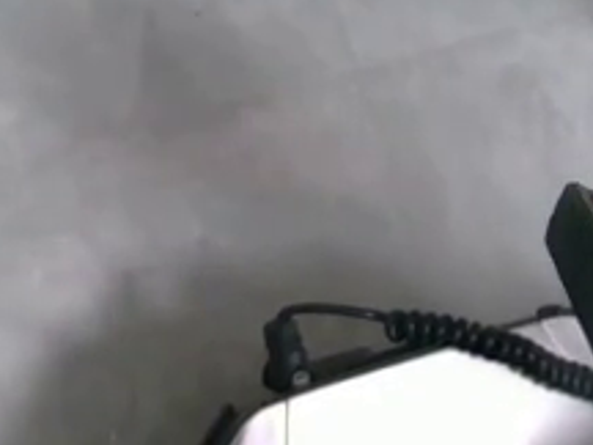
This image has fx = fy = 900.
Distance from point 144,124 to point 188,347 (centimetres)? -> 20.7
point 26,103 or point 347,440 nearer to camera -> point 347,440
How far is it from point 347,440 over to point 141,196 (centimetres)? -> 34.0
Find the distance between point 391,278 and the camera. I need it in centimetres. -> 83.9
What's the distance to point 144,124 from the camera position (centimetres)? -> 81.1
